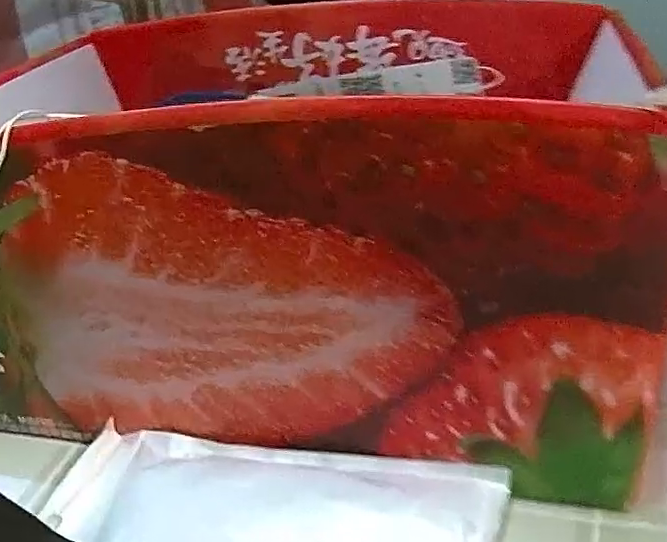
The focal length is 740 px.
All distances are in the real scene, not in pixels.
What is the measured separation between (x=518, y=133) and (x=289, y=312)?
8.7 cm

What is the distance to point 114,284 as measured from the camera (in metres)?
0.234

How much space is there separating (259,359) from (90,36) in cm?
29.9

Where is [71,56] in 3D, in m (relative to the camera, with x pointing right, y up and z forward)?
(-0.151, 0.136, 0.420)

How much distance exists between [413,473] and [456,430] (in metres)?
0.020

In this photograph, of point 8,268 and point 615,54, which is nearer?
point 8,268

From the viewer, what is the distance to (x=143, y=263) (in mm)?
226

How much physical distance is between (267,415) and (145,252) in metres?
0.068

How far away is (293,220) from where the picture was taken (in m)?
0.206

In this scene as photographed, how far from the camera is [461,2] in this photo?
376 millimetres

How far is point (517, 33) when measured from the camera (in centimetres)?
37.4

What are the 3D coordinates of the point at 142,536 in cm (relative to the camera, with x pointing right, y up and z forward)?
(-6.0, -8.3, 22.0)

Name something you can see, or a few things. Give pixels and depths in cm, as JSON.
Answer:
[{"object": "white padded pouch", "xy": [298, 535], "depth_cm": 21.3}]

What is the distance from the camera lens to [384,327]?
21.5 cm

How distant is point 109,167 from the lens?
8.37 inches

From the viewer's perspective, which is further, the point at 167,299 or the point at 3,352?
the point at 3,352

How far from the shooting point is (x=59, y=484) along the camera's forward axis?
0.851 ft
